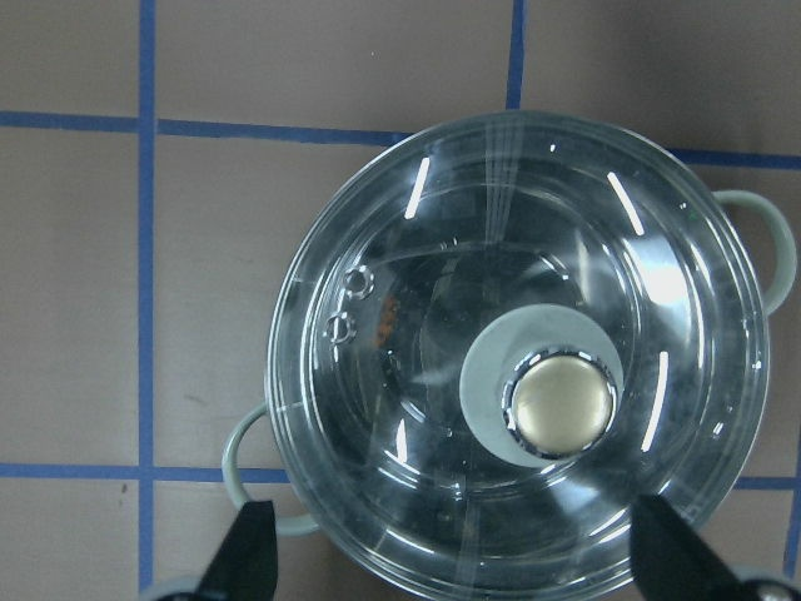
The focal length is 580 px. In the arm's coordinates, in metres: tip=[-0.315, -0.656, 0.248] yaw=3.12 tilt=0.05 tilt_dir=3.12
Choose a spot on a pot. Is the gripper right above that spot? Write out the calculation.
Pot: at (518, 337)
Going straight down, the gripper lands at: (402, 347)
Gap right in the image ≈ 0.040 m
Gap up in the image ≈ 0.034 m
Image right, in the arm's axes = (cos(yaw), sin(yaw)) = (cos(3.12), sin(3.12)) = (-1.000, 0.022)
Image up, in the arm's axes = (-sin(yaw), cos(yaw)) = (-0.022, -1.000)
Move = gap right * image right + gap up * image up = 0.040 * (-1.000, 0.022) + 0.034 * (-0.022, -1.000) = (-0.041, -0.033) m
Target = tip + move = (-0.315, -0.656) + (-0.041, -0.033) = (-0.356, -0.689) m
Length of the move = sqrt((-0.041)^2 + (-0.033)^2) = 0.053 m
Lined up (within 0.02 m)? 0.053 >= 0.02, so no
